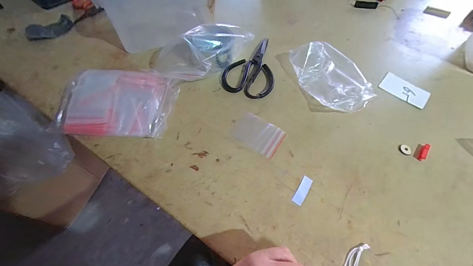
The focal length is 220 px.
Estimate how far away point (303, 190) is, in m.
0.34
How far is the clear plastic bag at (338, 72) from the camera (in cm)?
45.3
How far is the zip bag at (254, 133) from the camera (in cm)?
39.6
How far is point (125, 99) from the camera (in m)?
0.37
